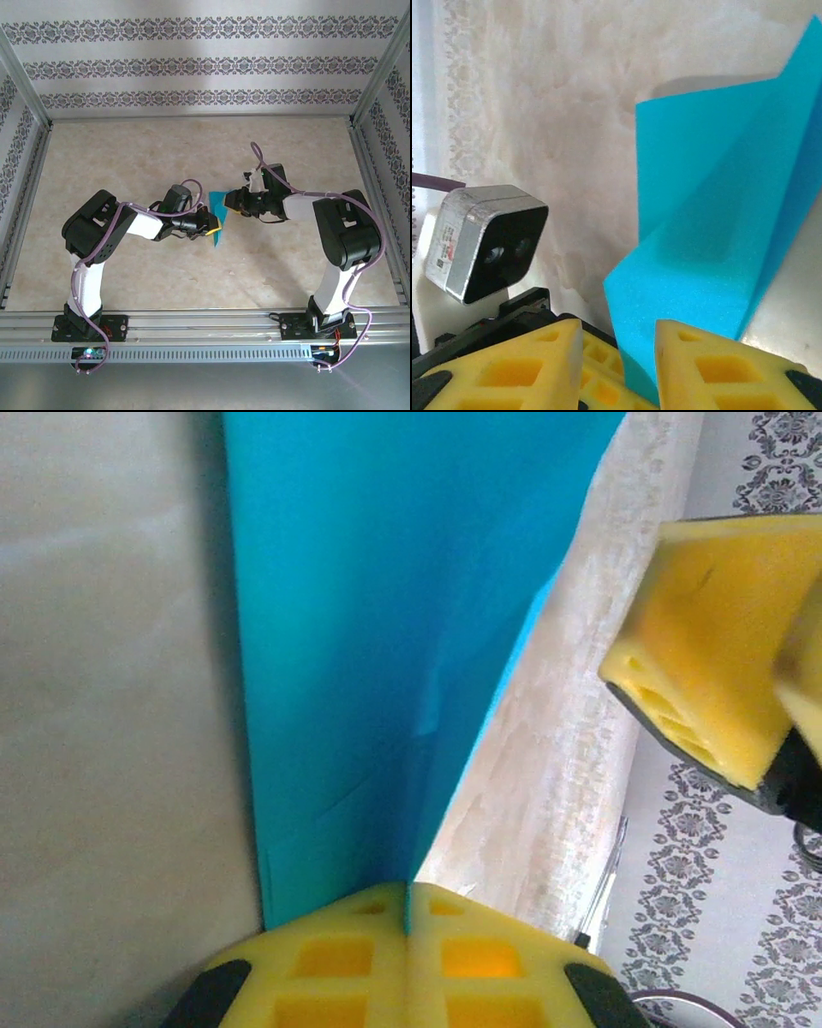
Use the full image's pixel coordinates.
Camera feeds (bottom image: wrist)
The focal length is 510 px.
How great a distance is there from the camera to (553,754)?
0.21m

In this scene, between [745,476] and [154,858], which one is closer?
[154,858]

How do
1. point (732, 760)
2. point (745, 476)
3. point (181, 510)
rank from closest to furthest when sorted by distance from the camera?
point (181, 510) → point (732, 760) → point (745, 476)

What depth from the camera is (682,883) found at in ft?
2.00

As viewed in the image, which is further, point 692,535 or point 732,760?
point 732,760

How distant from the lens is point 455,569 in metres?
0.08

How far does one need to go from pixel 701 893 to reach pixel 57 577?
2.341ft

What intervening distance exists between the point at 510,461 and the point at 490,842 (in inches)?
4.55

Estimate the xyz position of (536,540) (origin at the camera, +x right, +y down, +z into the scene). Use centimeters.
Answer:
(2.1, -2.9, 8.0)

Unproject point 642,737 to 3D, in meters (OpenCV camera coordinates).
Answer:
(0.277, 0.015, 0.582)

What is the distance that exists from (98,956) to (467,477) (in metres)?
0.07

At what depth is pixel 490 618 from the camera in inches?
3.26

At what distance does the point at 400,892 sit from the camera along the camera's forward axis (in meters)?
0.09

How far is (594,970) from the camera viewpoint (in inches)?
2.42

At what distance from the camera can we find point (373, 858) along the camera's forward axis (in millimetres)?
87

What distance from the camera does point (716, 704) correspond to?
9.0 centimetres

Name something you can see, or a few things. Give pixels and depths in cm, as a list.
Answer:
- paper (385, 643): 7.5 cm
